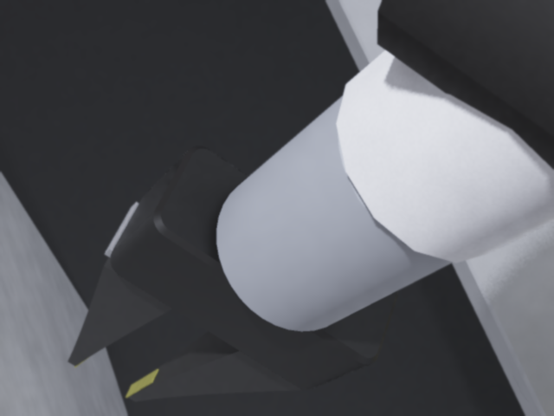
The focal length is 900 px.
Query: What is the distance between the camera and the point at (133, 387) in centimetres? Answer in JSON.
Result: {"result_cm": 41.7}
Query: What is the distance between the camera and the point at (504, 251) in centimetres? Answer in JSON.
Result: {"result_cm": 57.1}
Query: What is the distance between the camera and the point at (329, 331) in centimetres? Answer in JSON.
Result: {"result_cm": 28.3}
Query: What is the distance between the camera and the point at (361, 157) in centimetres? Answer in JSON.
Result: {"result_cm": 20.8}
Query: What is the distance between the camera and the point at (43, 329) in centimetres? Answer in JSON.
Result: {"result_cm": 76.1}
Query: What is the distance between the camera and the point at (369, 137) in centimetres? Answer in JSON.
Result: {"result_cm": 20.5}
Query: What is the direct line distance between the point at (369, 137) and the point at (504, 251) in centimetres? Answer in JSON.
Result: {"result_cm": 38.9}
